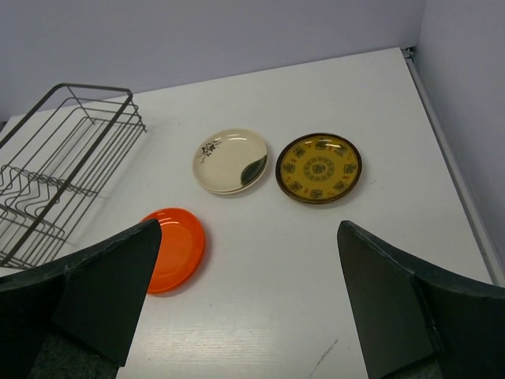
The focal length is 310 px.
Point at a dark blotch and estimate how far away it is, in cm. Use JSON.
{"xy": [252, 171], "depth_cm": 58.2}
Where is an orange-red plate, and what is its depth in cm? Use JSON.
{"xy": [175, 248], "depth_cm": 53.1}
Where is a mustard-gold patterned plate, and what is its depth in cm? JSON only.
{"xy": [319, 167], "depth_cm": 55.8}
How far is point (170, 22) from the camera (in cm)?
68.0
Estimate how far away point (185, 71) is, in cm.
78.8
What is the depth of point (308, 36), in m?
0.703
